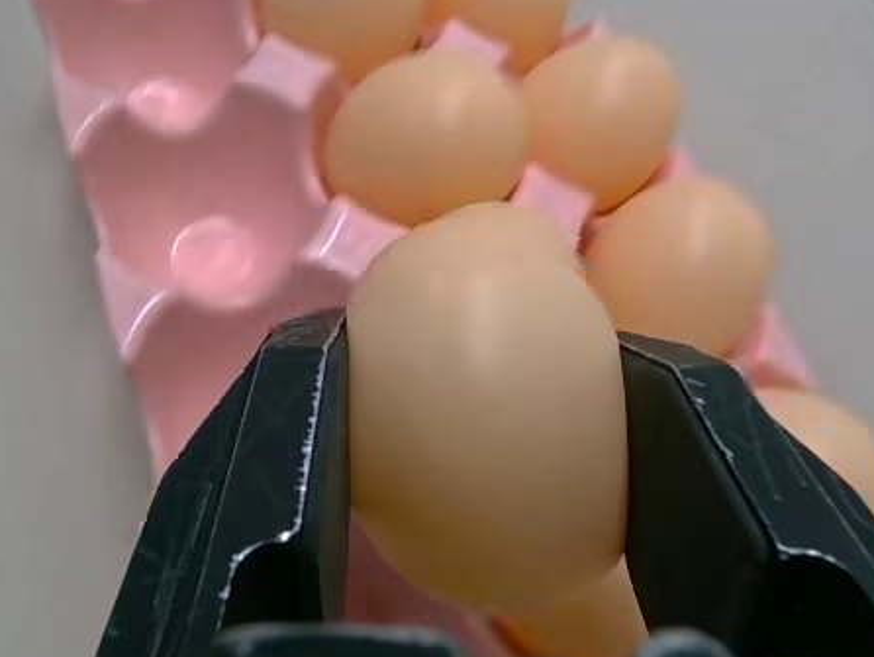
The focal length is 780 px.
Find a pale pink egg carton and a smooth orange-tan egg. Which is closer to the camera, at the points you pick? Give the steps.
Pale pink egg carton: pixel (243, 234), depth ≈ 17.4 cm
Smooth orange-tan egg: pixel (488, 399), depth ≈ 8.2 cm
Comparison: 8.2 < 17.4
Closer to the camera: smooth orange-tan egg
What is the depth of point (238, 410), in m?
0.072
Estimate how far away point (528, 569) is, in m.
0.084
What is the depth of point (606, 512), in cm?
8.5
